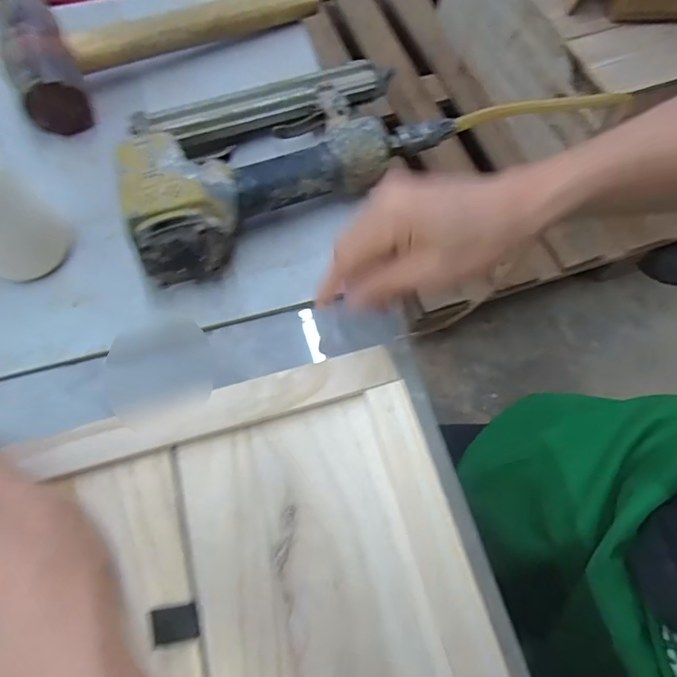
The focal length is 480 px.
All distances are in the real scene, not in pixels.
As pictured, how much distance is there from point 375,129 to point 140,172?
16.7 centimetres

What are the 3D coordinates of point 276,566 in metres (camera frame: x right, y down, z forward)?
(-0.036, 0.133, 0.277)

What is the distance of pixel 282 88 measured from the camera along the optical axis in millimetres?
399

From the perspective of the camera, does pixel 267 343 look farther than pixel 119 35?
No

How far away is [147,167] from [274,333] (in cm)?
14.2

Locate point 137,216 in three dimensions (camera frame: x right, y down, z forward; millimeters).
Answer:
(-126, -77, 295)

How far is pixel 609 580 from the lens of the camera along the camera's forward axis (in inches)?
13.45

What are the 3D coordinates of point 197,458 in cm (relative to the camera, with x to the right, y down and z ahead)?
(-9.0, 7.6, 30.1)

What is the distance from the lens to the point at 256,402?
0.306 m

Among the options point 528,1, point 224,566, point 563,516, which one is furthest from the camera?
point 528,1

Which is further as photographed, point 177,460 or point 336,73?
point 336,73

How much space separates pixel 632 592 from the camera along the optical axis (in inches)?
13.12

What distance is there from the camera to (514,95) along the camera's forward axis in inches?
38.47

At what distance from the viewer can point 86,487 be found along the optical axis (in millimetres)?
286

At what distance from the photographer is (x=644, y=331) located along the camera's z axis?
3.433 ft

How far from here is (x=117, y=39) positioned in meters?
0.395

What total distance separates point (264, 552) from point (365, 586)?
61 mm

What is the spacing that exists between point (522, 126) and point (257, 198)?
88.7 centimetres

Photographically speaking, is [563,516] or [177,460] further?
[563,516]

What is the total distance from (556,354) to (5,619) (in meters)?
1.052

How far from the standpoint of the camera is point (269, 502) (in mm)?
289

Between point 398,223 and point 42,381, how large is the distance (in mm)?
265

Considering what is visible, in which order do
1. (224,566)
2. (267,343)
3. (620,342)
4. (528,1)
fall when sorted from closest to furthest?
(224,566), (267,343), (528,1), (620,342)
